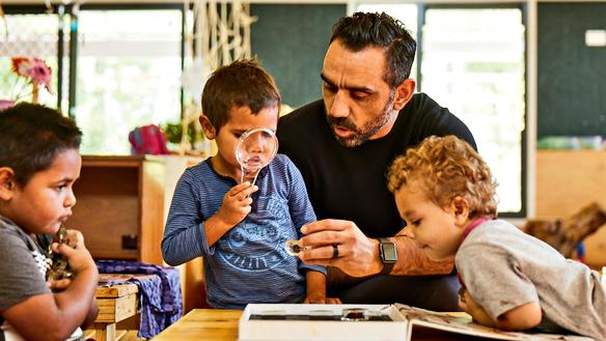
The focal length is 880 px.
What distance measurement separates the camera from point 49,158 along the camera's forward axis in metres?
1.64

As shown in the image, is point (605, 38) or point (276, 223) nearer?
point (276, 223)

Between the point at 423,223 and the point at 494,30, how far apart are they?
8.13 m

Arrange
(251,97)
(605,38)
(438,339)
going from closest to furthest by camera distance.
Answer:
(438,339) < (251,97) < (605,38)

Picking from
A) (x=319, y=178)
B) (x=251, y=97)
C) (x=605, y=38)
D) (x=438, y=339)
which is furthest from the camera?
(x=605, y=38)

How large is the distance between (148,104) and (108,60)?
662 mm

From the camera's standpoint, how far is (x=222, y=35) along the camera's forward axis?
5812 millimetres

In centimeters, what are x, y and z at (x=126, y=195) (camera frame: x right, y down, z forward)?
(-81, 11, 404)

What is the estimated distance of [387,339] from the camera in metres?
1.42

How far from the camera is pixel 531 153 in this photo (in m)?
9.32

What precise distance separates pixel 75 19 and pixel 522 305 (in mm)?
8988

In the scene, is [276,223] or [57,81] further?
[57,81]

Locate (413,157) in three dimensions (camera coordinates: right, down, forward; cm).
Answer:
(21, -3, 170)

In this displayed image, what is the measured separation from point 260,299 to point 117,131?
26.4ft

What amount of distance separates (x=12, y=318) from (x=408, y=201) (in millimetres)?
738

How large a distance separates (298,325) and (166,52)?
8.55 meters

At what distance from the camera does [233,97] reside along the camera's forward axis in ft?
6.80

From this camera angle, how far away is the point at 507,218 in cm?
938

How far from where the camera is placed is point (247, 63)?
7.29ft

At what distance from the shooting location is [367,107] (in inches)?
93.5

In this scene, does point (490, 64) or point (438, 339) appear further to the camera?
point (490, 64)

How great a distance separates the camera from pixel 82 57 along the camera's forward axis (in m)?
9.80

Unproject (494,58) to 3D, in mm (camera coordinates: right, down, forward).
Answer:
(2044, -1196, 9429)
